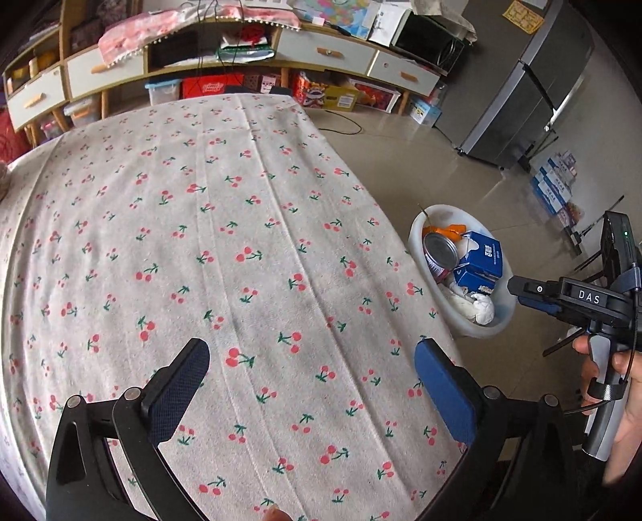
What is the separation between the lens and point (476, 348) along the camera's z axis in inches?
23.74

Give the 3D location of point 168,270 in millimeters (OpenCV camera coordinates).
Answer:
(-104, 0, 154)

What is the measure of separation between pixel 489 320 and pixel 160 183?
0.37 m

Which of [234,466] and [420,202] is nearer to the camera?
[234,466]

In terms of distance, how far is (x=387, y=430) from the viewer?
0.14 metres

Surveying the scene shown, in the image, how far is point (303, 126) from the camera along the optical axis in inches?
11.72

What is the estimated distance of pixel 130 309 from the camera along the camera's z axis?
0.436ft

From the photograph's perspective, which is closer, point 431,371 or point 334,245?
point 431,371

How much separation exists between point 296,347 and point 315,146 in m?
0.24

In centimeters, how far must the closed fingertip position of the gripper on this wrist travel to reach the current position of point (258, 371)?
4.4

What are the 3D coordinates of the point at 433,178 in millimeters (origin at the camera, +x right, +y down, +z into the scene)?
(551, -420, 977)

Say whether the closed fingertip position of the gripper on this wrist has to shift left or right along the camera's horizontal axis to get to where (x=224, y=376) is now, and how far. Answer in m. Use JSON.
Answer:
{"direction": "left", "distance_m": 0.054}

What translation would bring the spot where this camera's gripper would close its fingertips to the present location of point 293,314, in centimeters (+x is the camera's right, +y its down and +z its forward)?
(-1.4, -0.5, 3.4)

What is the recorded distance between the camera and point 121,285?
138mm

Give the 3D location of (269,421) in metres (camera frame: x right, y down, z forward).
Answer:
(-0.027, 0.090, 0.126)

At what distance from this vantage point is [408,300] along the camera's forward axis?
0.20 meters

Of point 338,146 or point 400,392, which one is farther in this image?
point 338,146

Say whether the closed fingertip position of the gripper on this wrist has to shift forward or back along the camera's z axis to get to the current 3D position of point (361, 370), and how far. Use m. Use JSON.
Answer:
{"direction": "forward", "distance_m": 0.025}

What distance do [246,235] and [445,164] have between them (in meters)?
1.33

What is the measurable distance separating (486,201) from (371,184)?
811 millimetres

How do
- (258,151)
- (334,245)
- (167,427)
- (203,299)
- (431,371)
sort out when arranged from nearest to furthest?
(167,427) < (431,371) < (203,299) < (334,245) < (258,151)

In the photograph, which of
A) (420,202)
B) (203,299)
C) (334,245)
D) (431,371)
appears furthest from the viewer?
(420,202)

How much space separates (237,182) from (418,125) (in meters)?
1.61

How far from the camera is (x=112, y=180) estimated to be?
174 mm

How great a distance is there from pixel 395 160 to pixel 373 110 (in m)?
0.53

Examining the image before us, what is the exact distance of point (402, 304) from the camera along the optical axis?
0.20 meters

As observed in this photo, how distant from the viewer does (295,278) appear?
17.8cm
